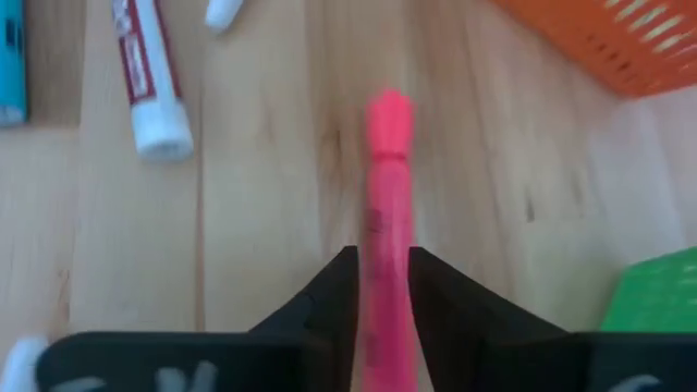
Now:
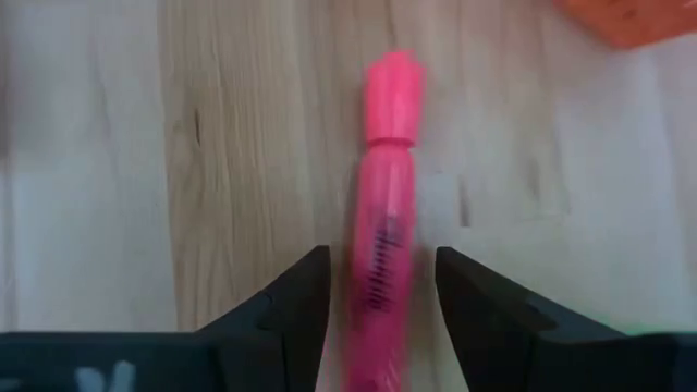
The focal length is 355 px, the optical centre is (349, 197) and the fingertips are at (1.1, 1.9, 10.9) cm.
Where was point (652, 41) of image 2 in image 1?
[651, 93]
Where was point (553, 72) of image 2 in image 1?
[582, 113]
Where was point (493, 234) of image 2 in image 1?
[551, 226]
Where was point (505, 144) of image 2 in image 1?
[555, 162]
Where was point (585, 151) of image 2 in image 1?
[610, 170]
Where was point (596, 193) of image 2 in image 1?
[620, 200]
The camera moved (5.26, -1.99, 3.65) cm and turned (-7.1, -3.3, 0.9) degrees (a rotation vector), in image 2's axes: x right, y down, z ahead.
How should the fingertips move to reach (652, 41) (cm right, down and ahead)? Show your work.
Same point in image 1: (651, 93)
Lens distortion: small
Corrected for the turn = (651, 93) rotated by (7.1, 3.3, -0.9) degrees = (702, 30)
Disparity in x = 702 - 652 = 50 px
Pixels from centre = 702 - 349 = 353 px
Depth = (focal length · move right - pixels from centre · move ahead) / disparity = (355 · 5.26 - 353 · 3.65) / 50 = (1867.3 - 1288.45) / 50 = 578.85 / 50 = 11.6 cm
Right of the camera = (x - centre x) · depth / focal length = (652 - 349) · 11.6 / 355 = 9.9 cm
Down from the camera = (y - centre y) · depth / focal length = (41 - 197) · 11.6 / 355 = -5.1 cm
From the fingertips = (right, down, depth) - fingertips = (9.9, -5.1, 11.6) - (1.1, 1.9, 10.9) = (8.8, -7.0, 0.7) cm
Between the fingers? no
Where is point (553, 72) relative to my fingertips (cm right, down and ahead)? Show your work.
Same point in image 1: (582, 113)
Lens distortion: small
Corrected for the turn = (582, 113) rotated by (7.1, 3.3, -0.9) degrees = (621, 56)
Disparity in x = 621 - 553 = 68 px
Pixels from centre = 621 - 349 = 272 px
Depth = (focal length · move right - pixels from centre · move ahead) / disparity = (355 · 5.26 - 272 · 3.65) / 68 = (1867.3 - 992.8) / 68 = 874.5 / 68 = 12.9 cm
Right of the camera = (x - centre x) · depth / focal length = (553 - 349) · 12.9 / 355 = 7.4 cm
Down from the camera = (y - centre y) · depth / focal length = (72 - 197) · 12.9 / 355 = -4.5 cm
From the fingertips = (right, down, depth) - fingertips = (7.4, -4.5, 12.9) - (1.1, 1.9, 10.9) = (6.3, -6.4, 2.0) cm
Between the fingers? no
